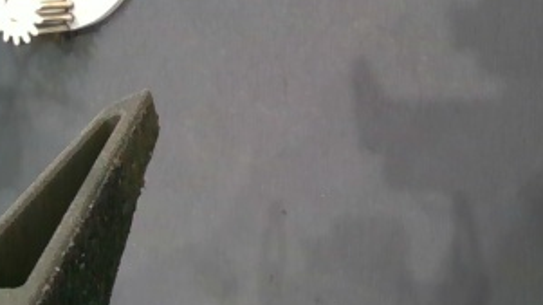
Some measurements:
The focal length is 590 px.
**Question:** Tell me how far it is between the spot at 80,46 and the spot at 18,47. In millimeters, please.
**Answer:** About 50 millimeters.

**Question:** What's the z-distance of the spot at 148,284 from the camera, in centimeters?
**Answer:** I'd estimate 41.1 centimeters.

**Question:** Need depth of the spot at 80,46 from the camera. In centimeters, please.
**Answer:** 38.3 centimeters from the camera.

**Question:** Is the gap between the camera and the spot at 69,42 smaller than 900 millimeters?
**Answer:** yes

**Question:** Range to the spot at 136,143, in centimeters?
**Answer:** I'd estimate 11.6 centimeters.

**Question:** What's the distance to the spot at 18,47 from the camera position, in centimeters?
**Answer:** About 40.3 centimeters from the camera.

